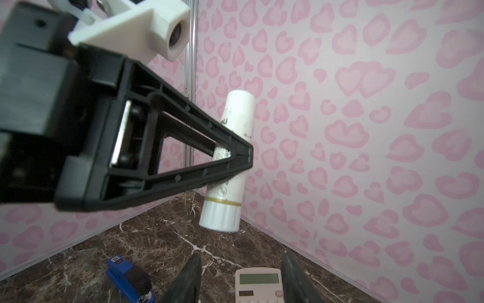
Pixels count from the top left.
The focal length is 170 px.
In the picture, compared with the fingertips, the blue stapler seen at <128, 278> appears lower.
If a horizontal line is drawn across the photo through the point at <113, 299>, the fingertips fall above it.
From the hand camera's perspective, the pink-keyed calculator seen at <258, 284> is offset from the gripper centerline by 36.0 centimetres down.
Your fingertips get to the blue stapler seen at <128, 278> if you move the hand 23.9 centimetres left, 30.1 centimetres down and 15.2 centimetres forward.
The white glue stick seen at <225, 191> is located 3.1 centimetres from the end effector's fingertips.
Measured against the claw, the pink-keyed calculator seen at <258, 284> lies right.
